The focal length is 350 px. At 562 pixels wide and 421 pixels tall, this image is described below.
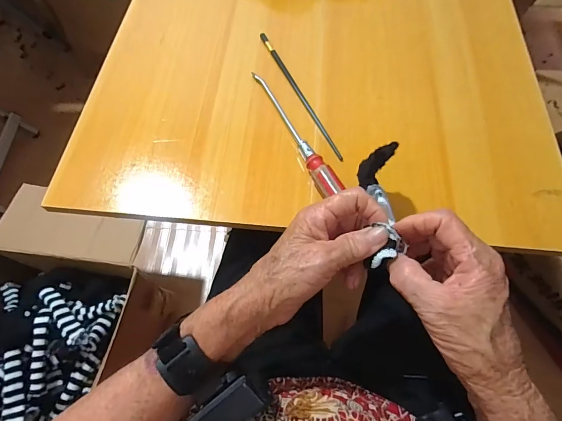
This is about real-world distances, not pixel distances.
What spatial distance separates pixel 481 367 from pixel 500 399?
0.025 m

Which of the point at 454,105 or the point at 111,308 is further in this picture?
the point at 111,308

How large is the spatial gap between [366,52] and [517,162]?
0.815 feet

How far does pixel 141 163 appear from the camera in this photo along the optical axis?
41.3cm

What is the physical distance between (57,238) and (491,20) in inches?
32.55

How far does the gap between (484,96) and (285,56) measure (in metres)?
0.271

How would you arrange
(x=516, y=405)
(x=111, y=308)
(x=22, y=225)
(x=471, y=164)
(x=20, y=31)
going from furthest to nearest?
(x=20, y=31)
(x=22, y=225)
(x=111, y=308)
(x=471, y=164)
(x=516, y=405)

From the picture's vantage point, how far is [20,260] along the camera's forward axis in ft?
2.224

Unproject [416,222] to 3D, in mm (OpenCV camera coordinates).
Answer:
(103, 9, 266)

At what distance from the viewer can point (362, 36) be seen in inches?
20.46

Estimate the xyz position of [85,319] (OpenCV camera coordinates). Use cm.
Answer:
(-32.3, 18.1, 58.0)

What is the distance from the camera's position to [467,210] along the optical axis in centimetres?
38.7

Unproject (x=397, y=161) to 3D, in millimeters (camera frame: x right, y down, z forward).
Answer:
(137, -58, 410)

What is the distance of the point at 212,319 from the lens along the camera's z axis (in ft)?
0.853

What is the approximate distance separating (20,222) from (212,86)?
487 mm

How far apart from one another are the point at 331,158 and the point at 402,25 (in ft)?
0.904

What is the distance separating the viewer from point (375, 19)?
1.766 feet

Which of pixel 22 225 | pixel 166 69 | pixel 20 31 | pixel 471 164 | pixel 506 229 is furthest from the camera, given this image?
pixel 20 31

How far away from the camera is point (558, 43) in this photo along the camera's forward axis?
122.7 cm

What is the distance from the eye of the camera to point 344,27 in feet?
1.743

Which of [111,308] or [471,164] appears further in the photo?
[111,308]

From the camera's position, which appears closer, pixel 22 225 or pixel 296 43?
pixel 296 43

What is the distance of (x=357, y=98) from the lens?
46.4 cm
